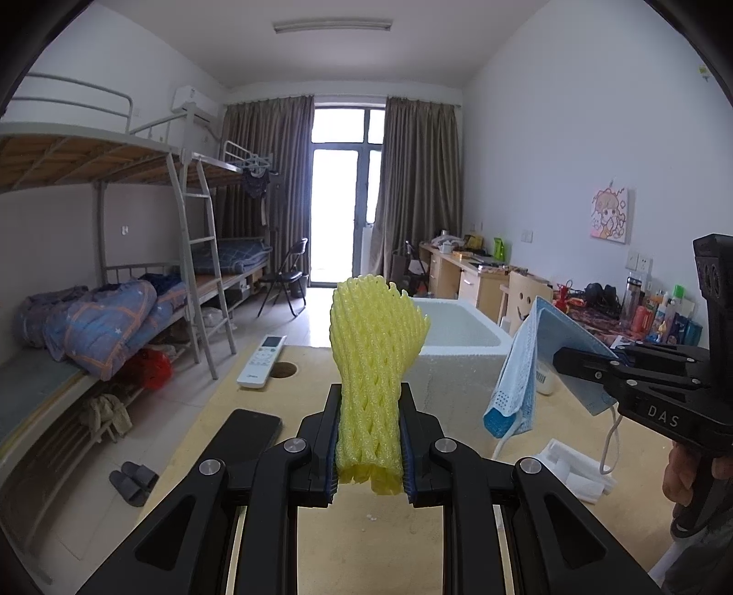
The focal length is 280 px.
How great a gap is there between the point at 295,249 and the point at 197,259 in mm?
1181

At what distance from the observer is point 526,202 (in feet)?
6.286

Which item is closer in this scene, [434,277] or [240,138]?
[434,277]

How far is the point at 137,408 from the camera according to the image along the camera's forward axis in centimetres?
119.0

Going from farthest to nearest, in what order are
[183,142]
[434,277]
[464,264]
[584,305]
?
[434,277] > [464,264] > [183,142] > [584,305]

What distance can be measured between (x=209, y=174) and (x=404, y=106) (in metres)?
2.617

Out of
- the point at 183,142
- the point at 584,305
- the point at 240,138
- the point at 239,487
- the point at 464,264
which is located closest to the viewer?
the point at 239,487

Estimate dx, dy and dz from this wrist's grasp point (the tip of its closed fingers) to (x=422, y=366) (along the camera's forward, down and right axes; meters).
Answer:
(0.105, 0.006, 0.046)

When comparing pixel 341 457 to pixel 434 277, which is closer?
pixel 341 457

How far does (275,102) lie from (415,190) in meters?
2.341

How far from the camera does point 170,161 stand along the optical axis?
3.789 feet

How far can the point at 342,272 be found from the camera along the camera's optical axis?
12.799 ft

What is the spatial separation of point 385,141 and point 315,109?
1117 millimetres

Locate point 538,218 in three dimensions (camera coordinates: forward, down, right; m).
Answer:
(1.766, -0.761, 1.287)

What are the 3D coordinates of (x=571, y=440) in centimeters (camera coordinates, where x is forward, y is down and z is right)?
(32.1, 18.6, 31.1)

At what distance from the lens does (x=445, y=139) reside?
123.30 inches

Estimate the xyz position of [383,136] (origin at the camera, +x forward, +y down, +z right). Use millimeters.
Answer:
(3126, -2384, 187)

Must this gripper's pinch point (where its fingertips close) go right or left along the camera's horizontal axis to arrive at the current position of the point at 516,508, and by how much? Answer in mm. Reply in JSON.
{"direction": "right", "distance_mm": 39}

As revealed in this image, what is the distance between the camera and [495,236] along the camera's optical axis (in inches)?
99.24

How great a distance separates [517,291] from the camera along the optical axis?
115.2 centimetres

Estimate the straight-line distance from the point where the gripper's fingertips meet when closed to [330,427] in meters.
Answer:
0.047

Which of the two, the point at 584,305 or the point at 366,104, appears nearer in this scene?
the point at 584,305

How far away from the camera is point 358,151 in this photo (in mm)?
3350

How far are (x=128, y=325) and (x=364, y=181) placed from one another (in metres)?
3.346

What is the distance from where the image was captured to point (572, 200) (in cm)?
133.6

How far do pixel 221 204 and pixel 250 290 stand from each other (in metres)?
1.468

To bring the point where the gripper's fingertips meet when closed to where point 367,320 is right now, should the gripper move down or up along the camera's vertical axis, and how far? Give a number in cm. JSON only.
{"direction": "up", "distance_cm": 3.4}
